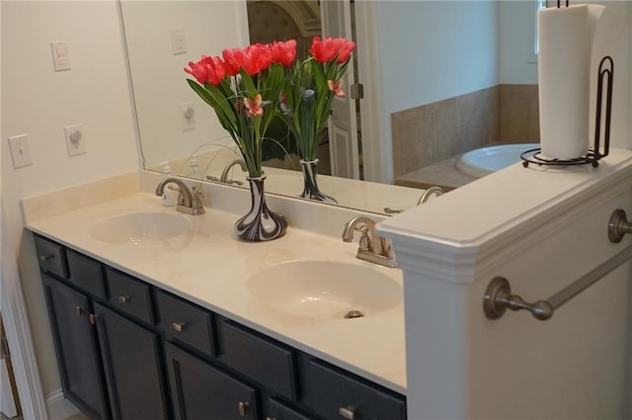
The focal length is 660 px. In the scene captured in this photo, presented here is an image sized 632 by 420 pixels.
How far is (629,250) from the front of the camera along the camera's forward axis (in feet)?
4.18

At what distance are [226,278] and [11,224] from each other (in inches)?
43.9

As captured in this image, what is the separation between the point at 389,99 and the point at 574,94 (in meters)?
0.63

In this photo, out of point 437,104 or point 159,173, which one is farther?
point 159,173

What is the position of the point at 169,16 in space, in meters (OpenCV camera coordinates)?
(-0.57, -0.75, 2.57)

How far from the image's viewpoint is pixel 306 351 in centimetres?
135

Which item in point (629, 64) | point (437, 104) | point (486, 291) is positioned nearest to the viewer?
point (486, 291)

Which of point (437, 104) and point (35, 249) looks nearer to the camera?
point (437, 104)

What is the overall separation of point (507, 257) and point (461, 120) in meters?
0.76

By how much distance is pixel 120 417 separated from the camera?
2285 mm

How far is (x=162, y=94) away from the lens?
265cm

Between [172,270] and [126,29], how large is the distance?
48.3 inches

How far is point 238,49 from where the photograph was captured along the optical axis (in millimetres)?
2016

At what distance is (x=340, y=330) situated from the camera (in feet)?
4.55

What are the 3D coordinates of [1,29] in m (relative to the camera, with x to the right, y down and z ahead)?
(-1.09, -0.63, 2.31)

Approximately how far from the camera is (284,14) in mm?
2072

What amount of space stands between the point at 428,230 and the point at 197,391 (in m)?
1.04

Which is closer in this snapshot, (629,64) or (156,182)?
(629,64)

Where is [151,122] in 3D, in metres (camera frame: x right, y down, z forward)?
(-0.67, -0.36, 2.71)

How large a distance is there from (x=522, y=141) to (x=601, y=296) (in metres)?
0.44

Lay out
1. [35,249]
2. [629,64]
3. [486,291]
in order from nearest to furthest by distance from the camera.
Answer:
[486,291]
[629,64]
[35,249]

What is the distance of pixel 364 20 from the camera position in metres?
1.82

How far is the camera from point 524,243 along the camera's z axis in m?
1.07
